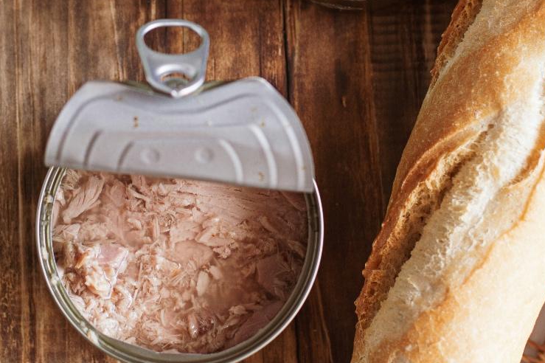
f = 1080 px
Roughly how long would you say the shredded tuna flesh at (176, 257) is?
about 7.5 cm
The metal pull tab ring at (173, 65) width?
about 2.0 cm
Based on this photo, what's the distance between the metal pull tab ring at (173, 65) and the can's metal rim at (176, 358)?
about 8.8 cm
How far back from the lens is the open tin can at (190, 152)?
about 29.6 cm
